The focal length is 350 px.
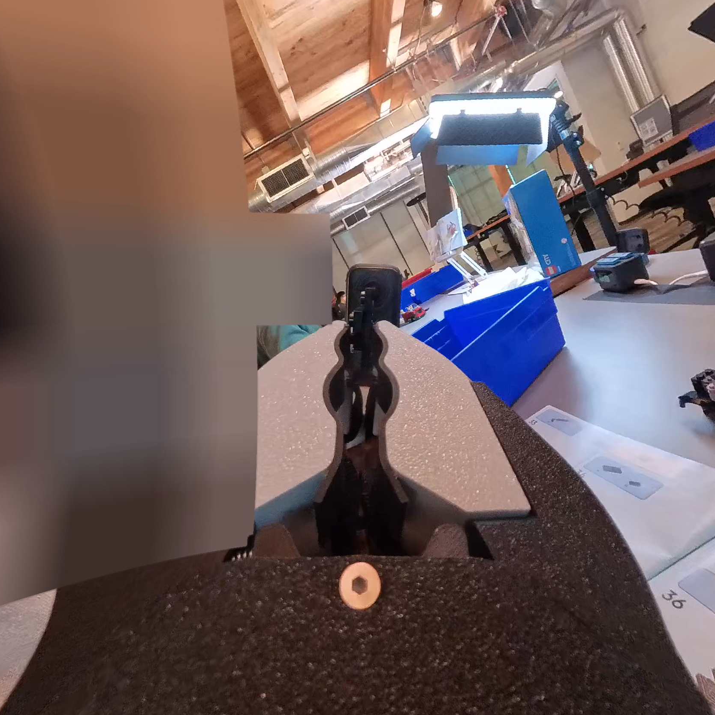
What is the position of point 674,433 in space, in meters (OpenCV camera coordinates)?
(0.246, 0.058, 0.262)

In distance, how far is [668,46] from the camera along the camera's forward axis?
3.842 m

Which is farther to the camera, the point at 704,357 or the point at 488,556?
the point at 704,357

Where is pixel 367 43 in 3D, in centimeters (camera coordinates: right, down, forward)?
(12.4, -362.2, 384.2)

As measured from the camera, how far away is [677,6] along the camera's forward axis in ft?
11.828

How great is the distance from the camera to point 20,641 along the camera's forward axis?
0.154 meters

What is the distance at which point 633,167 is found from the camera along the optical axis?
1.959 m

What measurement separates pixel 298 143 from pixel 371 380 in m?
5.138

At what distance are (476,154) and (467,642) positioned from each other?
3.768 ft

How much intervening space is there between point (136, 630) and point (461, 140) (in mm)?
931

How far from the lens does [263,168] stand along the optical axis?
15.503ft

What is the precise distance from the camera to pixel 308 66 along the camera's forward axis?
3.739 m

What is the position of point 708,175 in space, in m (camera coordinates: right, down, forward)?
(1.640, -0.856, 1.534)

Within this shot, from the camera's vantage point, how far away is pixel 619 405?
1.066 ft

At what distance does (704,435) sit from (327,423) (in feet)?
1.026

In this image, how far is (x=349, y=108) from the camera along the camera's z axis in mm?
4690

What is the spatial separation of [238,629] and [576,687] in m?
0.042

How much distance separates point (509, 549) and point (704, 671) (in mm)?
180

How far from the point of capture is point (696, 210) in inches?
76.19

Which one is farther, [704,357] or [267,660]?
[704,357]
